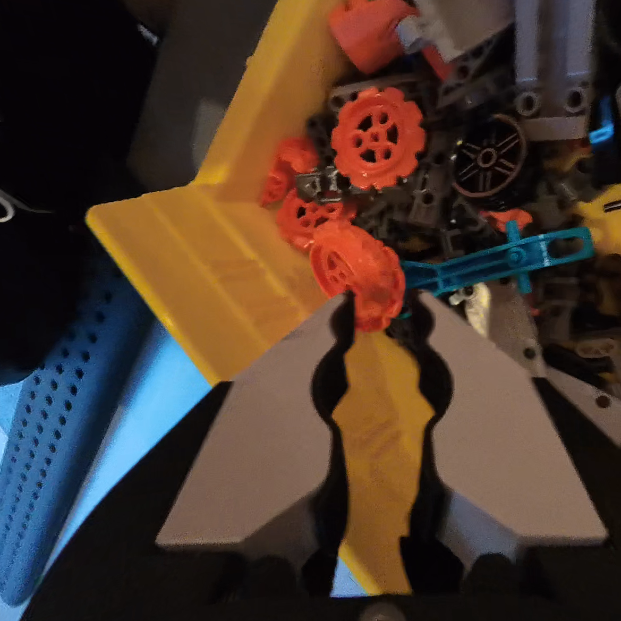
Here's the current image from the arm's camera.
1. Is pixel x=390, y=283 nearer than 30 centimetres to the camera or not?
Yes.
